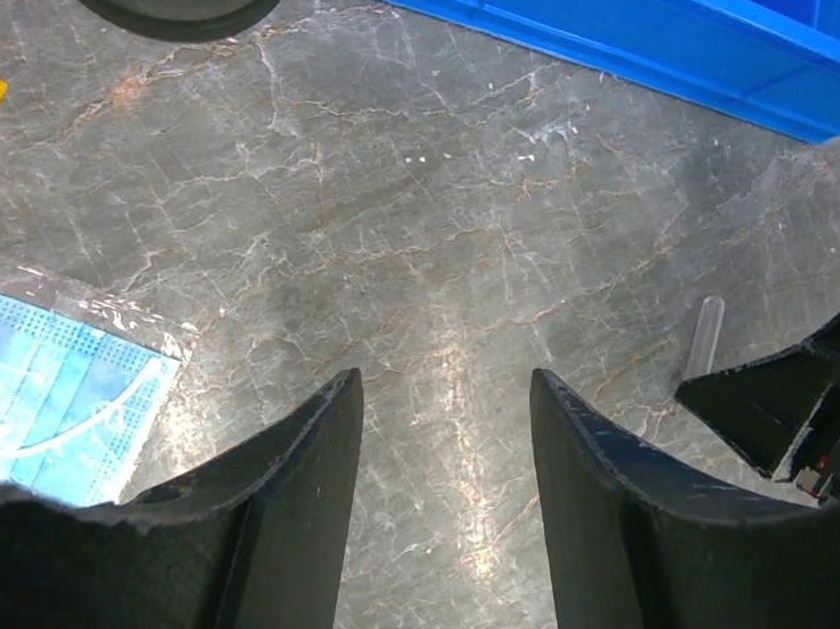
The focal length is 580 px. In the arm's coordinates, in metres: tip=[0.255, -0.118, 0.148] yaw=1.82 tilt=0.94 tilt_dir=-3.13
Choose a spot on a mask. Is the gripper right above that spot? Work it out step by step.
Mask: at (24, 396)
Going straight down, the gripper lands at: (363, 355)
Offset right in the image ≈ -0.143 m
Offset up in the image ≈ -0.013 m
Image right, in the arm's axes = (cos(yaw), sin(yaw)) = (cos(1.82), sin(1.82)) = (-0.247, 0.969)
Image up, in the arm's axes = (-sin(yaw), cos(yaw)) = (-0.969, -0.247)
Move = offset right × image right + offset up × image up = -0.143 × (-0.247, 0.969) + (-0.013) × (-0.969, -0.247) = (0.048, -0.135) m
Target = tip + move = (0.255, -0.118) + (0.048, -0.135) = (0.303, -0.253) m
Distance to move = √(0.048² + (-0.135)²) = 0.143 m
Lined up (within 0.02 m)? 0.143 ≥ 0.02, so no
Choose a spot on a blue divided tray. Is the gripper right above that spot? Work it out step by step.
Blue divided tray: at (822, 64)
Going straight down, the gripper lands at: (363, 355)
Offset right in the image ≈ 0.211 m
Offset up in the image ≈ 0.138 m
Image right, in the arm's axes = (cos(yaw), sin(yaw)) = (cos(1.82), sin(1.82)) = (-0.247, 0.969)
Image up, in the arm's axes = (-sin(yaw), cos(yaw)) = (-0.969, -0.247)
Move = offset right × image right + offset up × image up = 0.211 × (-0.247, 0.969) + 0.138 × (-0.969, -0.247) = (-0.186, 0.170) m
Target = tip + move = (0.255, -0.118) + (-0.186, 0.170) = (0.069, 0.052) m
Distance to move = √((-0.186)² + 0.170²) = 0.252 m
Lined up (within 0.02 m)? 0.252 ≥ 0.02, so no
